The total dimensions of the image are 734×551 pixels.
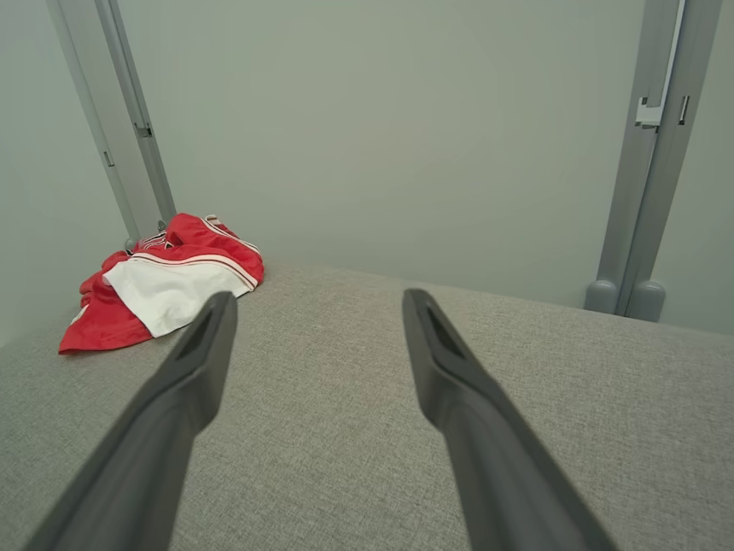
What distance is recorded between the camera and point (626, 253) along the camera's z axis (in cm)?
59.9

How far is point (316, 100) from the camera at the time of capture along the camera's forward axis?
0.641 m

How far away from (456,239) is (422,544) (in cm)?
51.4

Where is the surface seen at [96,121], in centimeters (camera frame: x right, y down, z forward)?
(-49.5, -28.4, 70.2)

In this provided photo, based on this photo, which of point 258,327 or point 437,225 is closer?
point 258,327

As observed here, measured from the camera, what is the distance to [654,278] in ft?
1.989

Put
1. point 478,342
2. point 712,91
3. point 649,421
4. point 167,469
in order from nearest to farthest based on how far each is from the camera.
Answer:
1. point 167,469
2. point 649,421
3. point 478,342
4. point 712,91

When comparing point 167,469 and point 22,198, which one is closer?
point 167,469

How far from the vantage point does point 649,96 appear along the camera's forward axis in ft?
1.660

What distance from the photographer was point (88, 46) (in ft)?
2.212

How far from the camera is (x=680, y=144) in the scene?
52.0 centimetres

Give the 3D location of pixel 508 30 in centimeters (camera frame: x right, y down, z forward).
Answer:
(16.7, -29.1, 51.9)

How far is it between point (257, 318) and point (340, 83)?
0.409m

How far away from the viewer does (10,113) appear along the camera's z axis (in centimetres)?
57.6

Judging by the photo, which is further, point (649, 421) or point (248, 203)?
point (248, 203)

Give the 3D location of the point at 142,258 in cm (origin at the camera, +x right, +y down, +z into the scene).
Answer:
(-22.5, -1.7, 39.5)

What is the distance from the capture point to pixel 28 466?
24.2 centimetres

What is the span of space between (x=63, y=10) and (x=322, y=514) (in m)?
0.863

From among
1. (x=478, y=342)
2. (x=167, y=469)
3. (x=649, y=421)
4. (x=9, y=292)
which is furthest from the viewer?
(x=9, y=292)

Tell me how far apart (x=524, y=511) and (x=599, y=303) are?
643 millimetres

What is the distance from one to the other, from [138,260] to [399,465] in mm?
311

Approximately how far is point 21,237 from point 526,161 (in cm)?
77.3

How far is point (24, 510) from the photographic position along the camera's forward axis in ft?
0.716
